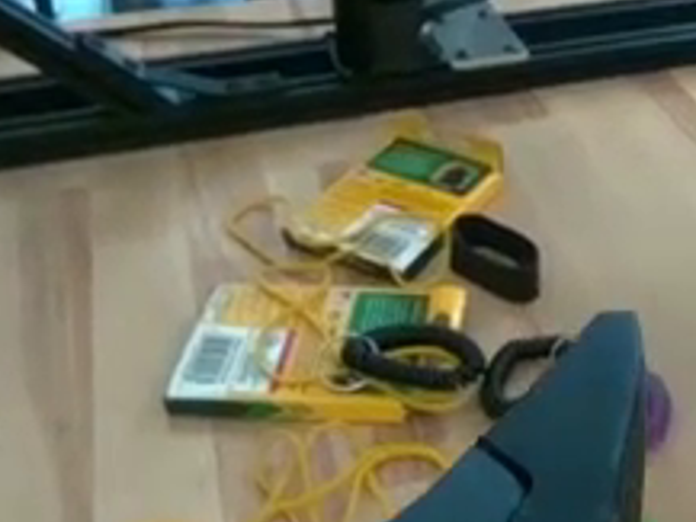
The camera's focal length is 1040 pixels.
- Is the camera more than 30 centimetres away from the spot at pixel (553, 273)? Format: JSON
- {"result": true}
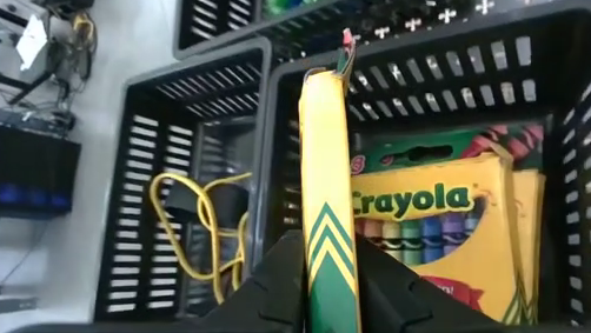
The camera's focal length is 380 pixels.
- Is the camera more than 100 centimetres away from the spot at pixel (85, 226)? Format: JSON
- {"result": true}
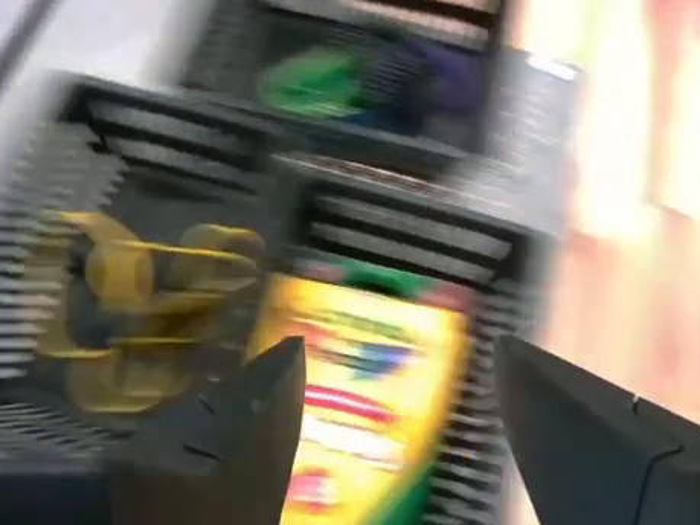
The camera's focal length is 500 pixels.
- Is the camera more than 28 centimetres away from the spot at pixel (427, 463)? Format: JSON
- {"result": false}
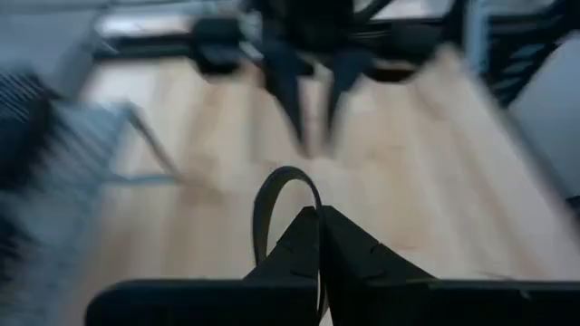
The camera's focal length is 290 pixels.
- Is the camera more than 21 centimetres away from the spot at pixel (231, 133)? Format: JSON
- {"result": true}
